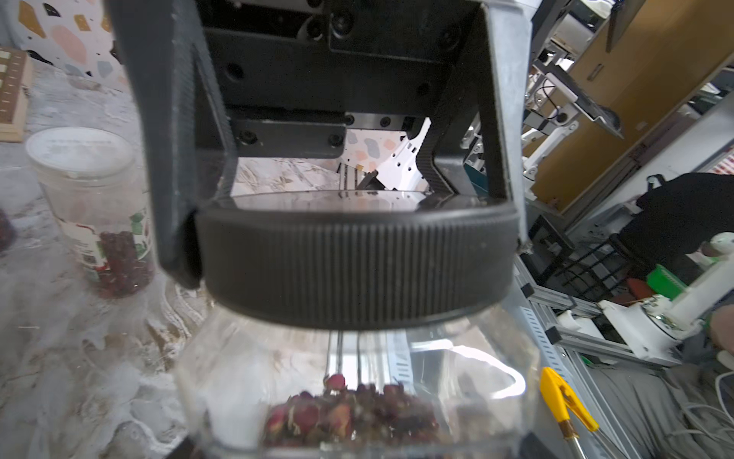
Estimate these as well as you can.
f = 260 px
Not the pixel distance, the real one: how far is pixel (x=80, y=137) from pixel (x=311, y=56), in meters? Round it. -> 0.26
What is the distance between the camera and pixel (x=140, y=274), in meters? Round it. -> 0.31
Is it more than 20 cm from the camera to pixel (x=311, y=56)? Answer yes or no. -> No
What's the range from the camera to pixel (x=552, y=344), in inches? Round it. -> 23
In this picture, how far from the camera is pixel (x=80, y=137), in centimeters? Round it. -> 22
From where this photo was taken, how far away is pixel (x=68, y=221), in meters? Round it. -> 0.23
